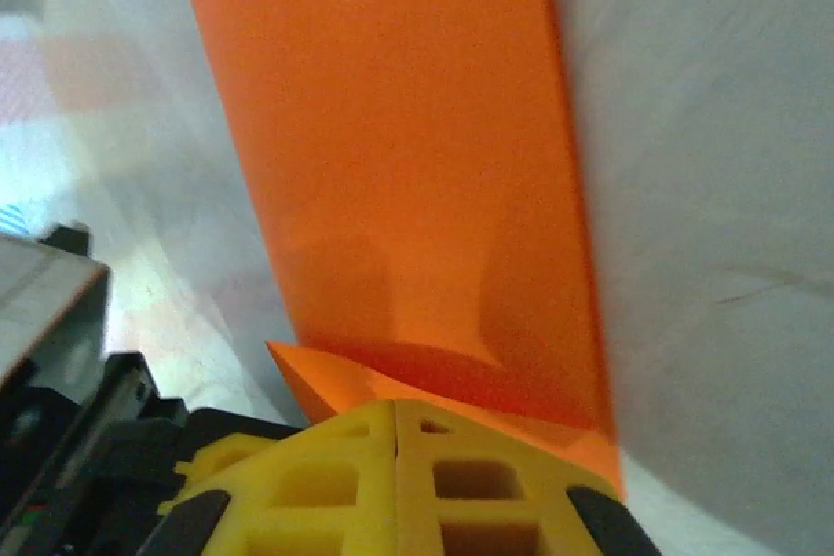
Distance from the jaw tips to the thin orange paper sheet at (x=380, y=29) along the approach axis?
Answer:
The thin orange paper sheet at (x=380, y=29) is 4 cm ahead.
Self-check: in my camera frame, up or down to aim at the thin orange paper sheet at (x=380, y=29)?
Answer:
Up, in the camera frame.
